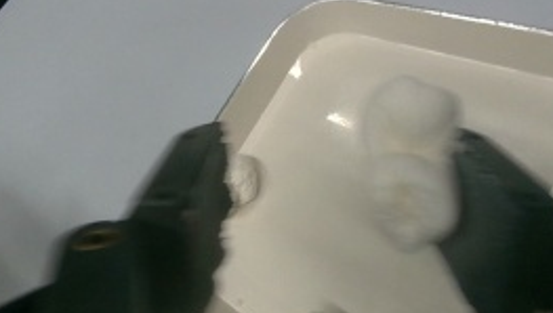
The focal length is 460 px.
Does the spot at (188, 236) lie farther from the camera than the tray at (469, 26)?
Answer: no
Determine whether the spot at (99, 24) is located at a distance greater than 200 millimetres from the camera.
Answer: yes
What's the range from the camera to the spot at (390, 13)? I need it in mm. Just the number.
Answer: 196
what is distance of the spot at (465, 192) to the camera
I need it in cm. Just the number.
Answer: 8.9
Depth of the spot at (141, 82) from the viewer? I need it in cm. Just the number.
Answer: 27.6
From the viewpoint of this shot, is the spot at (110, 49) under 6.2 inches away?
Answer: no
